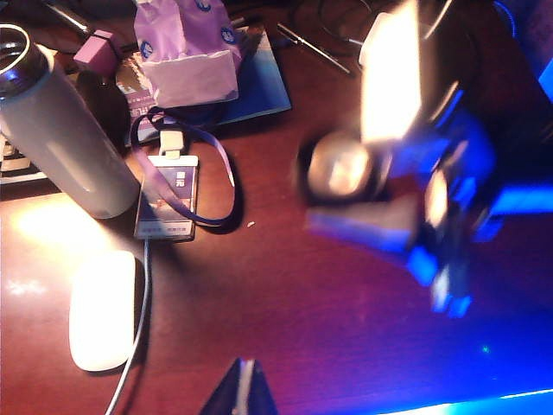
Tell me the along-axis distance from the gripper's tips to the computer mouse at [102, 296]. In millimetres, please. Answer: 221mm along the approach axis.
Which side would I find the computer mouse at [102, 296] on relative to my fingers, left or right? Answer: Left for the computer mouse at [102, 296].
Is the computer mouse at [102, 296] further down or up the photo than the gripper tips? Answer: In the photo, the computer mouse at [102, 296] appears further up.
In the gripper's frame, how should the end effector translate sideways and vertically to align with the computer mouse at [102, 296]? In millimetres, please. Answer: Move 165mm to the left and 175mm down.
